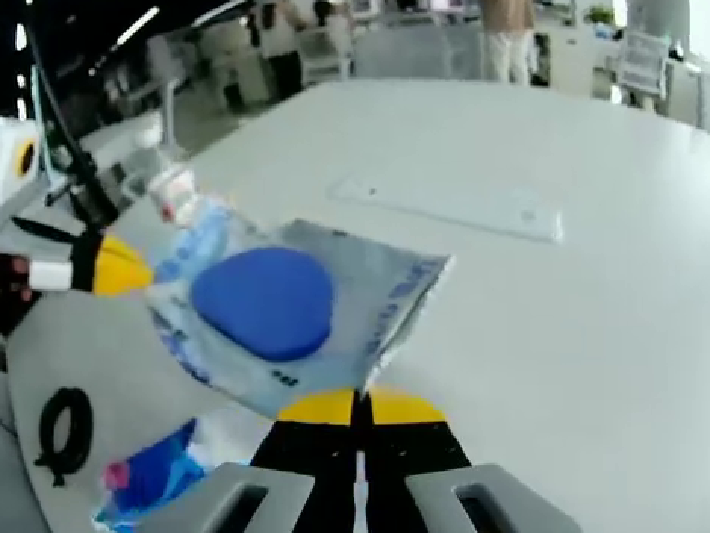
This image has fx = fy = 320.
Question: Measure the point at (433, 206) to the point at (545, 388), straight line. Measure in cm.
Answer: around 24.2 centimeters

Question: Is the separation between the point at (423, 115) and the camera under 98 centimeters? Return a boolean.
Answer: true

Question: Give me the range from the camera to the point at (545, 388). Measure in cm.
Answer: around 19.6 centimeters

